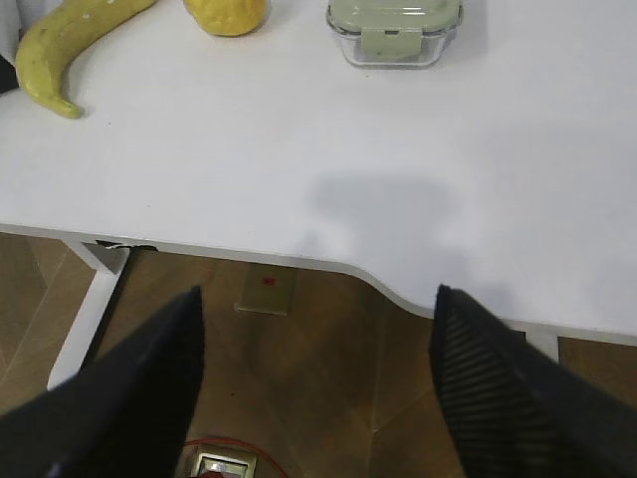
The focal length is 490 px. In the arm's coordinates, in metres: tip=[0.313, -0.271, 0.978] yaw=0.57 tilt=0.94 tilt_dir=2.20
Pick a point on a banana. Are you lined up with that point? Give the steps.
Banana: at (61, 35)
Spot straight below the gripper: (338, 420)
Gap right in the image ≈ -0.241 m
Gap up in the image ≈ 0.332 m
Image right, in the arm's axes = (cos(yaw), sin(yaw)) = (cos(0.57), sin(0.57)) = (0.842, 0.540)
Image up, in the arm's axes = (-sin(yaw), cos(yaw)) = (-0.540, 0.842)
Move = gap right * image right + gap up * image up = -0.241 * (0.842, 0.540) + 0.332 * (-0.540, 0.842) = (-0.382, 0.149) m
Target = tip + move = (0.313, -0.271) + (-0.382, 0.149) = (-0.069, -0.122) m
Length of the move = sqrt((-0.382)^2 + 0.149^2) = 0.410 m
Lined up (within 0.02 m)? 0.410 >= 0.02, so no
